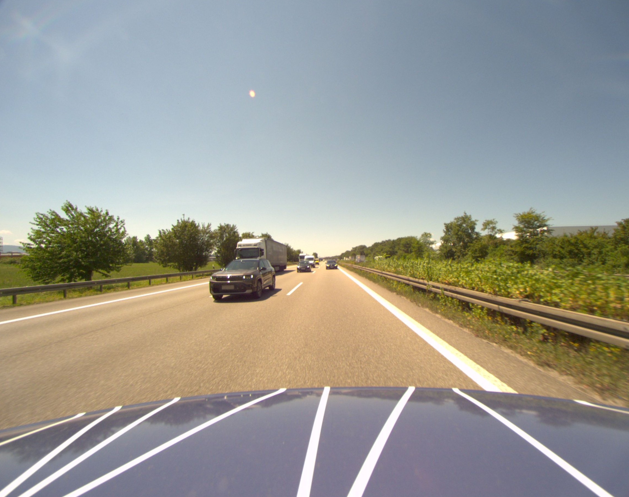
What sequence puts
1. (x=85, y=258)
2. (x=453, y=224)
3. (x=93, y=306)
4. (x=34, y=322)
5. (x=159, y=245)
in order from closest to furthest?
(x=34, y=322) → (x=93, y=306) → (x=85, y=258) → (x=159, y=245) → (x=453, y=224)

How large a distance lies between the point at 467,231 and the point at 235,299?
50.3 meters

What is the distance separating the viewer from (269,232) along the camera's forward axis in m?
76.7

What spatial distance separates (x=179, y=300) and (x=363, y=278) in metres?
13.0

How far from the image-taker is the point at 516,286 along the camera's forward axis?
15.0 feet

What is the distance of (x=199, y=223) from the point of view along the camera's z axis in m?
34.0

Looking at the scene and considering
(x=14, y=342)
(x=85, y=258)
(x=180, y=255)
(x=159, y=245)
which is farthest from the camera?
(x=180, y=255)

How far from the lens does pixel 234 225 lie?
45.1m

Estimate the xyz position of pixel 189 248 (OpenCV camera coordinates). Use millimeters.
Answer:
(-15115, 86, 31332)

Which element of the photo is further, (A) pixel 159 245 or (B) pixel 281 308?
(A) pixel 159 245

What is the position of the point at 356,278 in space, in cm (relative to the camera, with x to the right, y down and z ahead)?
(334, 243, 1933)

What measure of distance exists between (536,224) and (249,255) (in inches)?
1370

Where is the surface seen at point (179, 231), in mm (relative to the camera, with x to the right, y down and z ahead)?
(-15789, -1933, 30643)

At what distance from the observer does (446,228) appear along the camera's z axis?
185 ft

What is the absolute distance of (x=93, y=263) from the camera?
19.6 metres

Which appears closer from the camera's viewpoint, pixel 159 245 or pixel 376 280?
pixel 376 280

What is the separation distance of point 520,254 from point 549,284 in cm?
3506

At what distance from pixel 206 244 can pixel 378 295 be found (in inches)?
1151

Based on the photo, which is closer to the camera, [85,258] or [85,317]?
[85,317]

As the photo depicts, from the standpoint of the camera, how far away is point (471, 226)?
4660 cm

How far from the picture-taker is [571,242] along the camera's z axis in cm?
2455

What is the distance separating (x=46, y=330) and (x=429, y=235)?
75622 mm

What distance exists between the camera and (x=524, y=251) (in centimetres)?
3043
